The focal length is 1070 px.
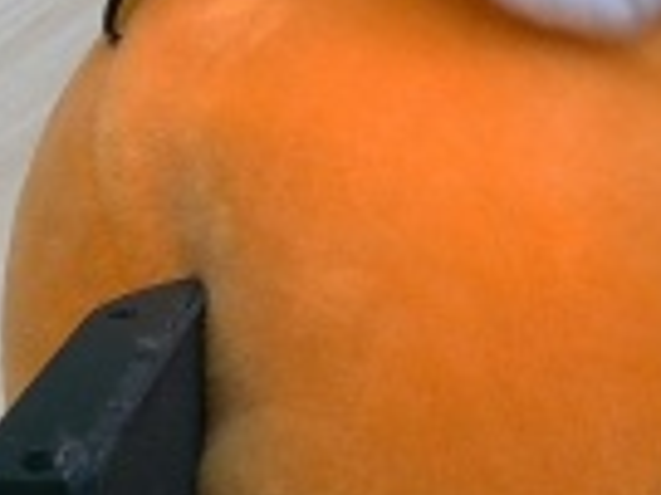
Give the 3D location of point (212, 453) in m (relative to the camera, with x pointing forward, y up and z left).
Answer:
(0.086, -0.017, 0.009)

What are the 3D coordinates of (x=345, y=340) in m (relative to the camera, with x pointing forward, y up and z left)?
(0.083, -0.007, -0.001)

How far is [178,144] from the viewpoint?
0.310ft

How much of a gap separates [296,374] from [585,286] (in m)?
0.024

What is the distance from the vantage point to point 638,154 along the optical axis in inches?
3.31

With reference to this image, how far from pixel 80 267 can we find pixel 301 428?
0.091ft

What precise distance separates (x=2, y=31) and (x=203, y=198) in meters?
0.198

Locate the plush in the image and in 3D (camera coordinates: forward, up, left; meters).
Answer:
(492,262), at (0.081, -0.001, -0.013)

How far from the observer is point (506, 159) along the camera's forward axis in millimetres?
83

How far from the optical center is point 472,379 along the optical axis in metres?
0.080

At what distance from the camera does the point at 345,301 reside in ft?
0.274

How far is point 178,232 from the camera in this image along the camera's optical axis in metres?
0.092

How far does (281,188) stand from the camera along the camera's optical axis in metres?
0.088

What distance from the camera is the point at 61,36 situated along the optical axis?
0.268 m
